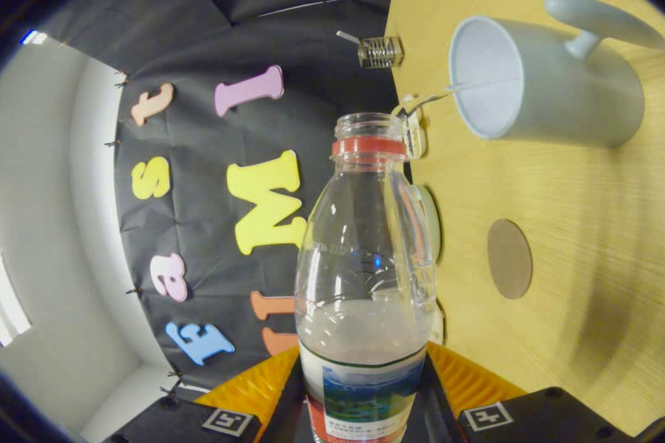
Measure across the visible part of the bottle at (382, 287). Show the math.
Physical span ≈ 5.3 cm
Endpoints: (295, 287), (435, 287)
Span in the image = 435 − 295 = 140 px
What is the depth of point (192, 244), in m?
1.00
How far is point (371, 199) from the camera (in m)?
0.10
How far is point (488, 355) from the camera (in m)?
0.33
